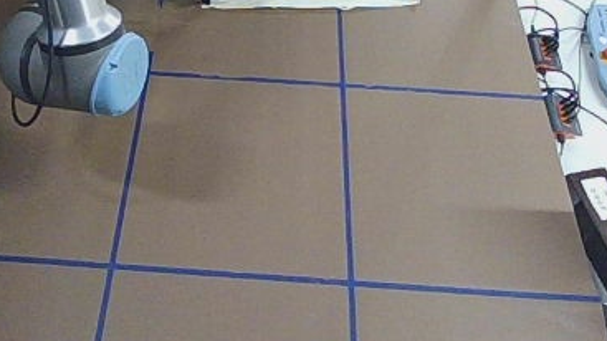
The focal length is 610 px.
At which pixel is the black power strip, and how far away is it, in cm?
(563, 106), 128.2 cm
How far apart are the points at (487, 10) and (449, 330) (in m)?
0.717
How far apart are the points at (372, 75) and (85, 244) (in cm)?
64.9
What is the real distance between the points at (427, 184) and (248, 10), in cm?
52.7
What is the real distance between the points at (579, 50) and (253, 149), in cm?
83.6
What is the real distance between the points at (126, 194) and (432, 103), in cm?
62.1
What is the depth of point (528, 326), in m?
0.967
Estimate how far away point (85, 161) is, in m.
1.132
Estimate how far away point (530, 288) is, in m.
1.002
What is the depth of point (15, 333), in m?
0.958
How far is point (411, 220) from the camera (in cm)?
106.9
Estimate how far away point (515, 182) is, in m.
1.111
